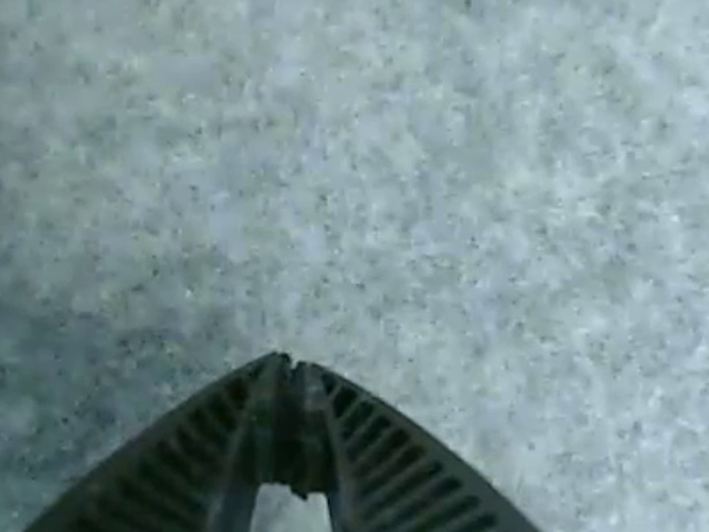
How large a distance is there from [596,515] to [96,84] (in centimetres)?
11.4

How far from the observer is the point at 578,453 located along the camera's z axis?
13.6cm

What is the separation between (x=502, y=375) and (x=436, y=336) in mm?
13

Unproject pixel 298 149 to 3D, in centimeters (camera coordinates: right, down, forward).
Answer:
(-1.0, -2.1, 14.2)

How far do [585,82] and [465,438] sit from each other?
0.07m

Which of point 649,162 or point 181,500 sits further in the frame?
point 649,162

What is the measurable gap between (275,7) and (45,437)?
0.277 ft

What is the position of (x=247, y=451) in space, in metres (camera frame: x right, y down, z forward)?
(-0.014, 0.024, 0.107)

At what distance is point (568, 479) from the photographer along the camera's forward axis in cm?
13.6

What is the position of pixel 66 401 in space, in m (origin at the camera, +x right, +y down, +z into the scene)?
(-0.048, 0.023, 0.135)

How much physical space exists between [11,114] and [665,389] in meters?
0.12

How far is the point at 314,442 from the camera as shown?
0.11 meters

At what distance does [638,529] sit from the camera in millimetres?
135

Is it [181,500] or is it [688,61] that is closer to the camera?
[181,500]

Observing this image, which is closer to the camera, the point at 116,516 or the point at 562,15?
the point at 116,516

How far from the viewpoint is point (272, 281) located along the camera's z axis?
13.9 cm

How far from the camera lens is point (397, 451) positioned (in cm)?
10.7

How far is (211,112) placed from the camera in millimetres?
142

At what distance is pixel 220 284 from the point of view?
13.8 centimetres

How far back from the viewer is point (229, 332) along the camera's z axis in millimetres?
137
